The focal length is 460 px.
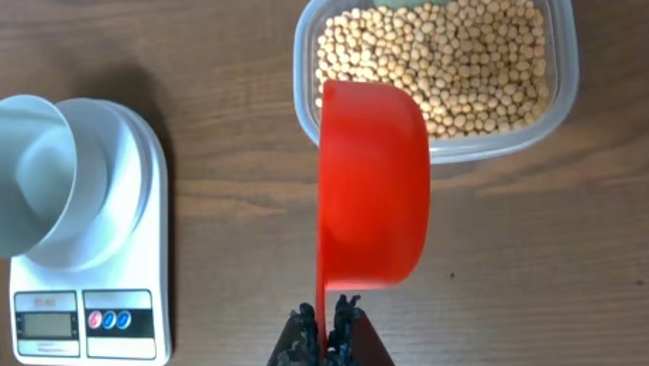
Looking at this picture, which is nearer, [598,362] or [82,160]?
[598,362]

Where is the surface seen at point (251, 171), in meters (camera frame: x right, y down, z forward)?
(-0.058, -0.009, 0.366)

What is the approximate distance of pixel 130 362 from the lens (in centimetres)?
35.6

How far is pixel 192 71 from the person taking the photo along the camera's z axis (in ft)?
1.293

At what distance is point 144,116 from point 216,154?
0.083 meters

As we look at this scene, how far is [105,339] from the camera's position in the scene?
363mm

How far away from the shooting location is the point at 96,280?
1.199 ft

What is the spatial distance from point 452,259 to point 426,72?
0.127m

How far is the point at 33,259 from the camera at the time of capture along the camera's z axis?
1.199ft

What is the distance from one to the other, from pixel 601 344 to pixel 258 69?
0.311 m

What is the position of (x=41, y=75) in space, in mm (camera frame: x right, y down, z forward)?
(-279, -106, 442)

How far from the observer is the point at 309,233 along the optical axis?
345 millimetres

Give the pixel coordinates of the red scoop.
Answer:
[374,187]

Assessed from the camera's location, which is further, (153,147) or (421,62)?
(153,147)

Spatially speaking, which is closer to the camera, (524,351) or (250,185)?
(524,351)

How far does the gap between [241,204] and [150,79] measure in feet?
0.483

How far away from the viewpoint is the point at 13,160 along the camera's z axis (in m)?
0.370

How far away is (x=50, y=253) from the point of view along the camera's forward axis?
35.8cm

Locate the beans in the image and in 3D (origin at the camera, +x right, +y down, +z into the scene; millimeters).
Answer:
(460,51), at (84, -81, 284)
